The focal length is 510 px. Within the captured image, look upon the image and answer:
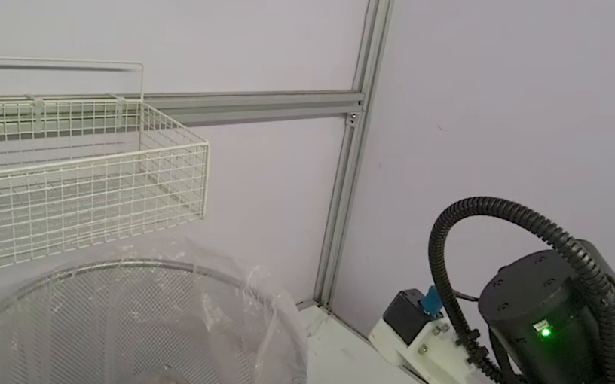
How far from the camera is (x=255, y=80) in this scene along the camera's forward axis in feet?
2.475

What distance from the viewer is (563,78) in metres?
0.708

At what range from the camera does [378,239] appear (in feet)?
3.177

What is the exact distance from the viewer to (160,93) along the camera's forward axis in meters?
0.648

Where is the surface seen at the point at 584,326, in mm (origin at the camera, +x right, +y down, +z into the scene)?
(144, 66, 265)

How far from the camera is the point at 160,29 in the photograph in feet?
2.033

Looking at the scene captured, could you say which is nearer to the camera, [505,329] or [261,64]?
[505,329]

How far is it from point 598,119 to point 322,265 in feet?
1.813

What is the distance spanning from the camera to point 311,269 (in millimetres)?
1026

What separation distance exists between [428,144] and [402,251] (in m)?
0.190

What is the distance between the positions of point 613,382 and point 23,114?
0.554 m

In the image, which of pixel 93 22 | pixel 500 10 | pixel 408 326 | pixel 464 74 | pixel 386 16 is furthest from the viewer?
pixel 386 16

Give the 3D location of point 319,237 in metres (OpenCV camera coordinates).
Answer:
(0.023, 0.086, 1.011)

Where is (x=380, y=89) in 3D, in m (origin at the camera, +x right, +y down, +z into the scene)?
(0.128, -0.169, 0.917)

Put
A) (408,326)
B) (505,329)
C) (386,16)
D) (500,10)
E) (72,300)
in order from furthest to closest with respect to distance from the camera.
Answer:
(386,16) → (500,10) → (72,300) → (408,326) → (505,329)

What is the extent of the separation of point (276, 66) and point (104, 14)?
272mm

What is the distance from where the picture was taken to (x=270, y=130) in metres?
0.812

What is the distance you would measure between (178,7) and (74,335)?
1.226 ft

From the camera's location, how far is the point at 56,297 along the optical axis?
1.526 feet

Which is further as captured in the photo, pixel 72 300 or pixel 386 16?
pixel 386 16

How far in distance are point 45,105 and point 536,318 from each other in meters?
0.503

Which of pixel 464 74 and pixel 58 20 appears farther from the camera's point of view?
pixel 464 74

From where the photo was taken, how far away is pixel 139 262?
51.0 cm
